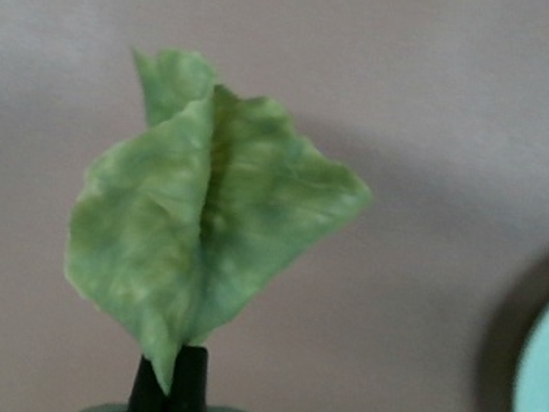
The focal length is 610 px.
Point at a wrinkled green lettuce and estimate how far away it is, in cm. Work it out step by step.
Location: (195, 210)
Edge pixels: (78, 290), (277, 105)
Span in pixels = √((277 − 78)² + (290 − 105)²) = 272 px
Real span ≈ 8.2 cm
Distance = focal length × real span / span in pixels = 610 × 8.2 / 272 = 18.4 cm
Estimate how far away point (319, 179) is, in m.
0.183
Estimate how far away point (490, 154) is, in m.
0.360
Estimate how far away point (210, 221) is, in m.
0.180
